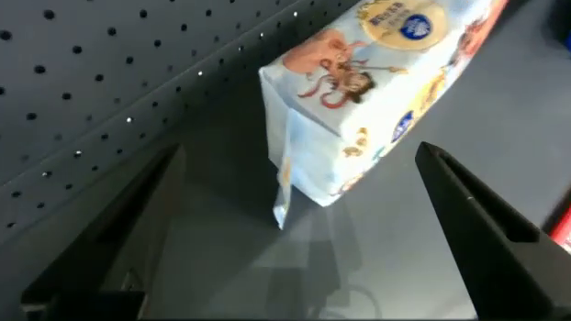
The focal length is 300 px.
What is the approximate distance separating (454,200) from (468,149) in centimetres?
19.4

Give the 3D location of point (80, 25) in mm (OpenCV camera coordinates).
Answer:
(-138, -91, 201)

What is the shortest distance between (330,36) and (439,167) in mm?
132

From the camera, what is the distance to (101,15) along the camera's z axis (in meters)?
0.206

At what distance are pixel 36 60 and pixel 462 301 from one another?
12.84 inches

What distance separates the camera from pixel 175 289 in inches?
9.16

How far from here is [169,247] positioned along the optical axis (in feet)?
0.828

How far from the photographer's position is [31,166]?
23.0cm

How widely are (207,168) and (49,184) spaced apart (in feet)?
0.425

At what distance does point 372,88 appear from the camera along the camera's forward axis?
0.602ft

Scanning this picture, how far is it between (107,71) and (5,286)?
0.196 meters

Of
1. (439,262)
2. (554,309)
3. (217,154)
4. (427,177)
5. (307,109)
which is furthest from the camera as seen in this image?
(217,154)

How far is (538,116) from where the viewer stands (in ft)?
0.912

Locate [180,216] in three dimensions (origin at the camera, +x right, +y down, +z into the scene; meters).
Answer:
(-0.093, 0.050, 0.264)

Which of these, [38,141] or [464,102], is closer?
[38,141]

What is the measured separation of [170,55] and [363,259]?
0.229 metres

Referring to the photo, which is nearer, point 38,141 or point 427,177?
point 427,177

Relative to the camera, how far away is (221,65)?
298 mm

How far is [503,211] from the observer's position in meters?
0.093

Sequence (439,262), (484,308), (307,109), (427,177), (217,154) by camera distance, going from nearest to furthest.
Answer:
(484,308)
(427,177)
(307,109)
(439,262)
(217,154)

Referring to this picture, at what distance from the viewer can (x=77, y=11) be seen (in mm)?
196

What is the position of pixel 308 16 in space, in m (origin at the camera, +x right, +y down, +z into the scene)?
(0.026, -0.161, 0.342)

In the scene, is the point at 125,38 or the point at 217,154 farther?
the point at 217,154
